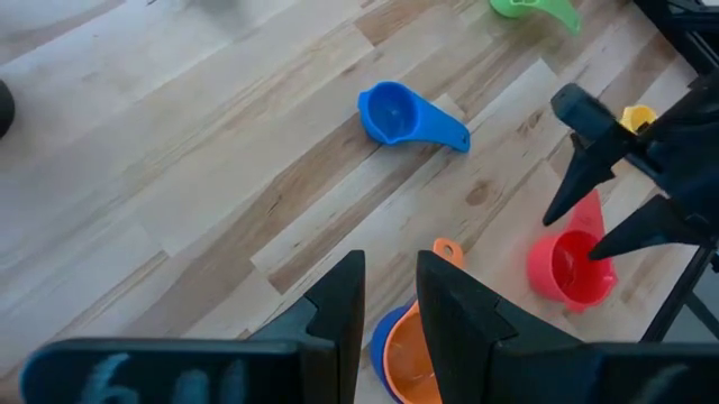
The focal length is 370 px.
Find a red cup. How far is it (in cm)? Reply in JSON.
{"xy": [573, 279], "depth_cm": 39.0}
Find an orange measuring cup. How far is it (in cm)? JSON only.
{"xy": [406, 358], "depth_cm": 33.5}
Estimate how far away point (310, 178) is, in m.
0.359
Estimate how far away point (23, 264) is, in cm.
29.0
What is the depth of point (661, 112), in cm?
49.3
